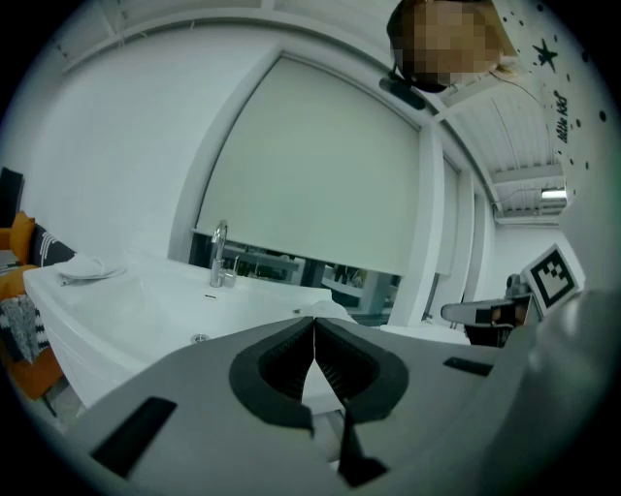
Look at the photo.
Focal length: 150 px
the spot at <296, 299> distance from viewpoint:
23.1 inches
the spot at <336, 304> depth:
17.5 inches
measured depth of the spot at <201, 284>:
18.6 inches
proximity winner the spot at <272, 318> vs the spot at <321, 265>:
the spot at <272, 318>
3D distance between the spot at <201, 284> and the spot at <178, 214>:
12.8 inches
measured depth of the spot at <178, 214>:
19.6 inches
